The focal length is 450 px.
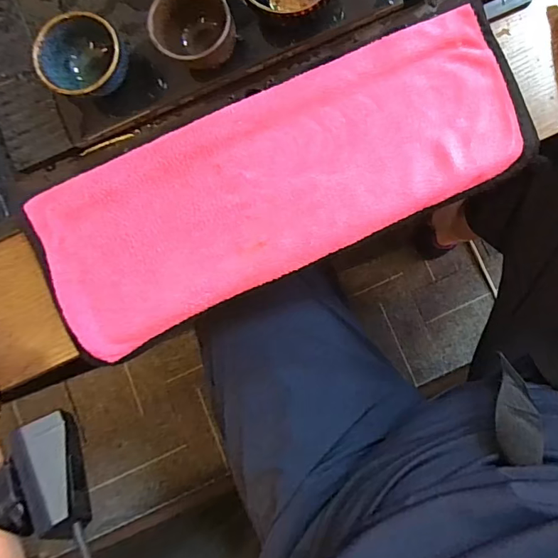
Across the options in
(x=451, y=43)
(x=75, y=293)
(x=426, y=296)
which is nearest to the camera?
(x=451, y=43)

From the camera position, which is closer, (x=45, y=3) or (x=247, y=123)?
(x=247, y=123)

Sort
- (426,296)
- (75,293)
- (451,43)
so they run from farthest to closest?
(426,296) > (75,293) > (451,43)

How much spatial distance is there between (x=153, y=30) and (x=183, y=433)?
2.517 ft

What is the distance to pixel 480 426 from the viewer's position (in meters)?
0.328

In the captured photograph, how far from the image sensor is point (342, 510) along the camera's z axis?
0.363 m

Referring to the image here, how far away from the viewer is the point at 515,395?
30.9 cm

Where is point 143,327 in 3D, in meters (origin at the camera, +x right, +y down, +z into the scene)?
(-0.095, 0.030, 0.372)

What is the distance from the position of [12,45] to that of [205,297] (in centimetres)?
27.3

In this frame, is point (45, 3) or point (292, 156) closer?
point (292, 156)

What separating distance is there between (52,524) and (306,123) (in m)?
0.287

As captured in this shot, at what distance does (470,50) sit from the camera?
302mm

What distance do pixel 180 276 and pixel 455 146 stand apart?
22.9 cm

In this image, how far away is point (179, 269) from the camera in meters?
0.363

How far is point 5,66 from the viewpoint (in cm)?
40.2

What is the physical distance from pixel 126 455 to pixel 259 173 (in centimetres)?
74.5

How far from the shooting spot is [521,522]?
222 millimetres

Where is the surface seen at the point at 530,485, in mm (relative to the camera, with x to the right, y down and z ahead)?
(131, 105, 236)

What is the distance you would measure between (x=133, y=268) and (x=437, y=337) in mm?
632

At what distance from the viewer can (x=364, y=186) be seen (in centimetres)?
32.7

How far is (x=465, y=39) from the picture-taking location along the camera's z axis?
30.1cm

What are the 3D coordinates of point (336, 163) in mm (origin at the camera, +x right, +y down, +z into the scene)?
(45, -90, 332)

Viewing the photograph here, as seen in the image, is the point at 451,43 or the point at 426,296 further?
the point at 426,296
